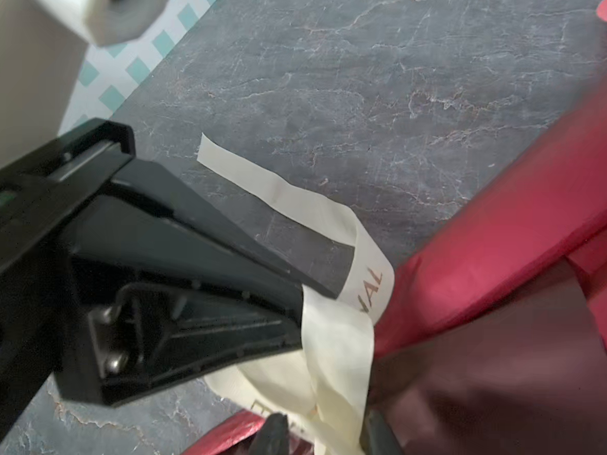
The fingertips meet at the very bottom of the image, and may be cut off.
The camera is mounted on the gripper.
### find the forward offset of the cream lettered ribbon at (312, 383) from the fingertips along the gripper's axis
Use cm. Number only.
2.5

